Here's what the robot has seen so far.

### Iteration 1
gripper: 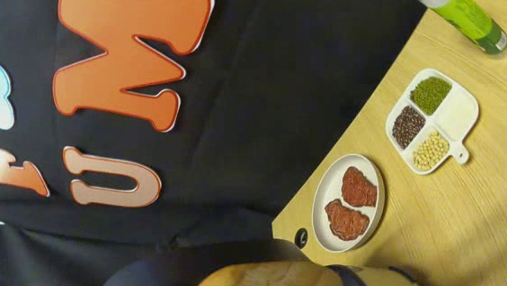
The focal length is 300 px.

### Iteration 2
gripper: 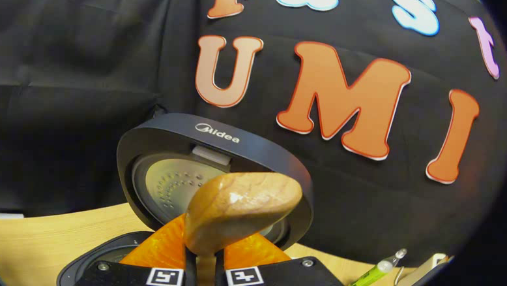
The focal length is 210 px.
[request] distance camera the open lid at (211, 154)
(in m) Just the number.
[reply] 0.129
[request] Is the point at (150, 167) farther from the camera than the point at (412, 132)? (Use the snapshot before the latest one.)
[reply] yes
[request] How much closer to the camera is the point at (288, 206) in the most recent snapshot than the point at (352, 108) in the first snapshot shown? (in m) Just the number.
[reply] 0.545
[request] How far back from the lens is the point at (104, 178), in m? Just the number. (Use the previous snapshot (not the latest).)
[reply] 0.718
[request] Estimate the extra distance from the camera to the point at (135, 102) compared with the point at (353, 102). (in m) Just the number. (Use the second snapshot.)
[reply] 0.299
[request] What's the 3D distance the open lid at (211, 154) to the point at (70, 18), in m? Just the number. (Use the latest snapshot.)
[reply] 0.887
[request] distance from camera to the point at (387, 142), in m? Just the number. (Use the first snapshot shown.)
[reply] 0.504
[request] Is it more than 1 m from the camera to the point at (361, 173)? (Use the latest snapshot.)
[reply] no
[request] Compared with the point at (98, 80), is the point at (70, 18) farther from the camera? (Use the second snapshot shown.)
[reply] no
